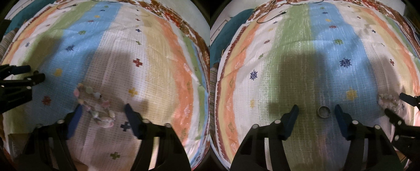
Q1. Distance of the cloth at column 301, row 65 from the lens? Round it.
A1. 14 cm

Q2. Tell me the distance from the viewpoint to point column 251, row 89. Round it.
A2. 13 cm

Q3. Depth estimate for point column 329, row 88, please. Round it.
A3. 13 cm

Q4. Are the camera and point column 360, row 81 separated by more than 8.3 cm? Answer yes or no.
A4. yes

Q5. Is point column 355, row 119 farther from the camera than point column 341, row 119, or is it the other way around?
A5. point column 355, row 119

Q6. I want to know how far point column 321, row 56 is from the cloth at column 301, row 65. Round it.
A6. 4 cm

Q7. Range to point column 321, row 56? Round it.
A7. 14 cm

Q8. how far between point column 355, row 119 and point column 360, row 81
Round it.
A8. 7 cm

